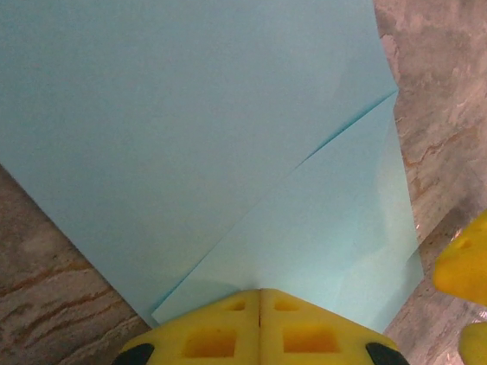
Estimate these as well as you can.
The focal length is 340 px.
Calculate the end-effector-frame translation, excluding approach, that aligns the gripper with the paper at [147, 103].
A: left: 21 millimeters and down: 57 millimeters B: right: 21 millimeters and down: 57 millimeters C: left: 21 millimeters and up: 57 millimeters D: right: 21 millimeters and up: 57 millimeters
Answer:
C
